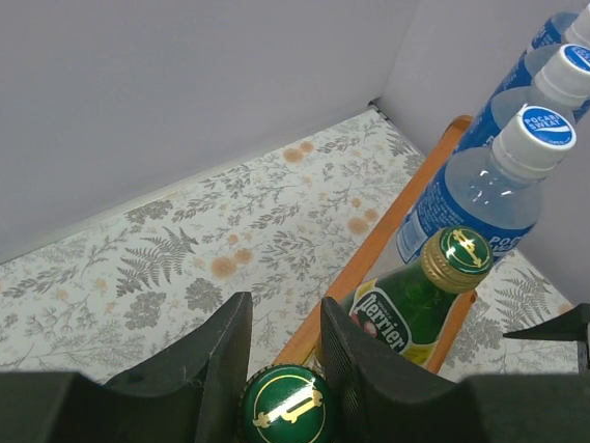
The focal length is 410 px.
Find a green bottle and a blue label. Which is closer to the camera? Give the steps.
Green bottle: at (287, 414), depth ≈ 10.2 cm
Blue label: at (545, 123), depth ≈ 19.1 cm
Depths: 10.2 < 19.1
Closer to the camera: green bottle
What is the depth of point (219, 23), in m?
0.572
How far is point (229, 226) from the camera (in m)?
0.725
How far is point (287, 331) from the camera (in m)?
0.641
